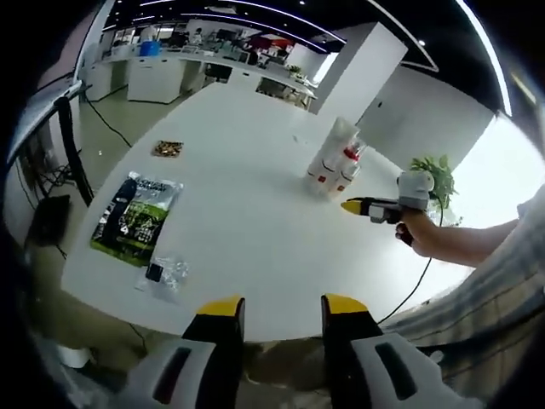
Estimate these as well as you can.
Question: What is the distance between the camera and the spot at pixel (x=347, y=87)? (in centimeters)
Answer: It's roughly 204.7 centimetres from the lens.

Question: Which one is farther, camera-wise: the spot at pixel (x=208, y=266) or the bottles at (x=336, y=158)?
Answer: The more distant is the bottles at (x=336, y=158).

Question: I'm trying to tell which is farther from the camera, the spot at pixel (x=288, y=97) or the green packet at (x=136, y=217).
Answer: The more distant is the spot at pixel (x=288, y=97).

